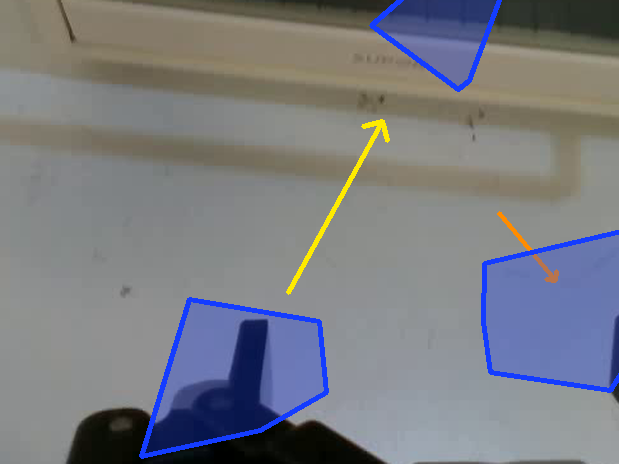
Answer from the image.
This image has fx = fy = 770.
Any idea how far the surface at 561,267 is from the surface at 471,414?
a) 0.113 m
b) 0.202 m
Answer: a)
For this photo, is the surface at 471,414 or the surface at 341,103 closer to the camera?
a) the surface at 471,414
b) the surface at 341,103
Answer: a)
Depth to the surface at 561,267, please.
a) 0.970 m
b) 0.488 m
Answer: b)
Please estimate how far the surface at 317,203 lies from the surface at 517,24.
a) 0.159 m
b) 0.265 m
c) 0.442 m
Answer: a)
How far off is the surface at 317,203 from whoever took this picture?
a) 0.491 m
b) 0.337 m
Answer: a)
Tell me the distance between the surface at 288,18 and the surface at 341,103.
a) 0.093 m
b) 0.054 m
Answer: a)
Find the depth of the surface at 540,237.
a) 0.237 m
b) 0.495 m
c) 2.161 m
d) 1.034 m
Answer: b)
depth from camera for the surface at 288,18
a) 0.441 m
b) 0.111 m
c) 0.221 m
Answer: a)
